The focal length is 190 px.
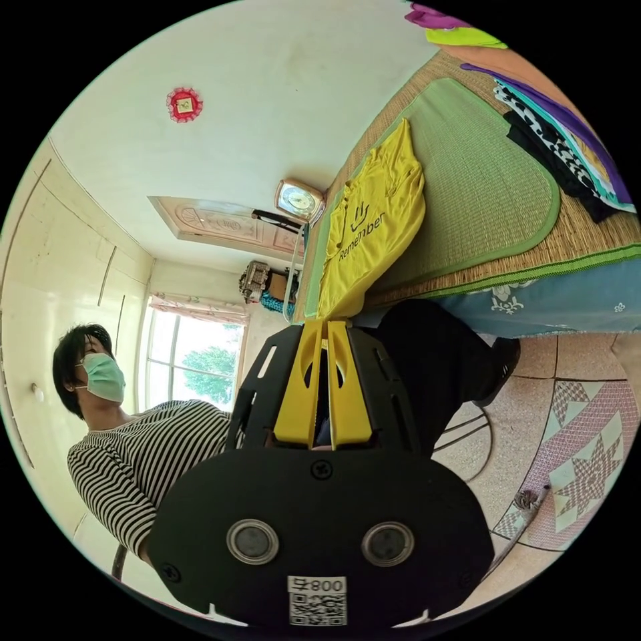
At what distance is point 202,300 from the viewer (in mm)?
2988

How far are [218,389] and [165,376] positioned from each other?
46.62 inches

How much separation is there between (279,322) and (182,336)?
1.99 metres

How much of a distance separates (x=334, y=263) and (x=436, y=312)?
0.59 metres

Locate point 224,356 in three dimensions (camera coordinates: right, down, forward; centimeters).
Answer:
(-192.1, 62.3, 334.7)

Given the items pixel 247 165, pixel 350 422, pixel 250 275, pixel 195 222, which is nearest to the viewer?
pixel 350 422

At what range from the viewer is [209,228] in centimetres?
196.2

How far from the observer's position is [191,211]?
5.192 ft

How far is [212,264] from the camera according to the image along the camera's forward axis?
2.95 meters

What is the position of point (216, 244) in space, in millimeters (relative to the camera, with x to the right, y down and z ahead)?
(-1488, -1110, 2228)

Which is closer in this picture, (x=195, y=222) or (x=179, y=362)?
(x=195, y=222)

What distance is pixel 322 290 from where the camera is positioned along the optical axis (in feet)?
2.88

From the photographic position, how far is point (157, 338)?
9.438 ft

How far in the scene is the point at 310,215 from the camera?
1404mm

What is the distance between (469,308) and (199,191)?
201.0cm

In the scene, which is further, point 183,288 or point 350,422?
point 183,288

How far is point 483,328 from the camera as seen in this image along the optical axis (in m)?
0.32

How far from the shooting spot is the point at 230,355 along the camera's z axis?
3.38 meters

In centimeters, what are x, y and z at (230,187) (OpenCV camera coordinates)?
(-76.9, -113.0, 119.7)

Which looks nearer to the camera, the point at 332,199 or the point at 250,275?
the point at 332,199

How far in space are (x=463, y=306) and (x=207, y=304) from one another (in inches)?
142.28

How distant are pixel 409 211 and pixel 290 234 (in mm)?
1939

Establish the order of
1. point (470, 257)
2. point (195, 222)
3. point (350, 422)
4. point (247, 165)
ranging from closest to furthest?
point (350, 422) → point (470, 257) → point (247, 165) → point (195, 222)
